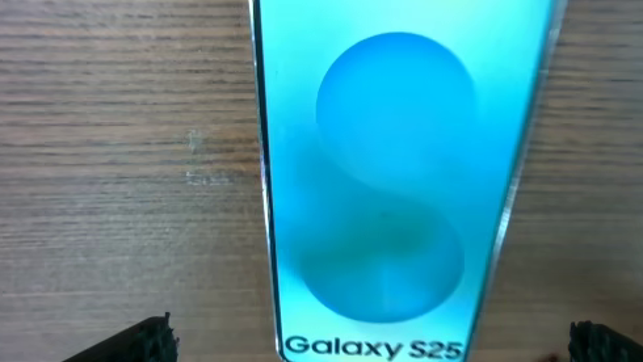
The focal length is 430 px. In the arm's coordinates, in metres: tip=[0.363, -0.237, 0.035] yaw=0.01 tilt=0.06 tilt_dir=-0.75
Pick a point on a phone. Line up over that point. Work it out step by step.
Phone: at (402, 40)
Where the gripper would land: (373, 244)
Gap right in the picture ≈ 0.007 m
Gap up in the picture ≈ 0.059 m
Picture right, in the arm's axes = (cos(yaw), sin(yaw)) = (cos(0.01), sin(0.01)) = (1.000, 0.010)
Picture up, in the arm's axes = (-sin(yaw), cos(yaw)) = (-0.010, 1.000)
Move = gap right × picture right + gap up × picture up = 0.007 × (1.000, 0.010) + 0.059 × (-0.010, 1.000) = (0.006, 0.059) m
Target = tip + move = (0.363, -0.237) + (0.006, 0.059) = (0.369, -0.178) m
Distance to move = √(0.006² + 0.059²) = 0.059 m
Lined up before moving (within 0.02 m)? 0.059 ≥ 0.02, so no
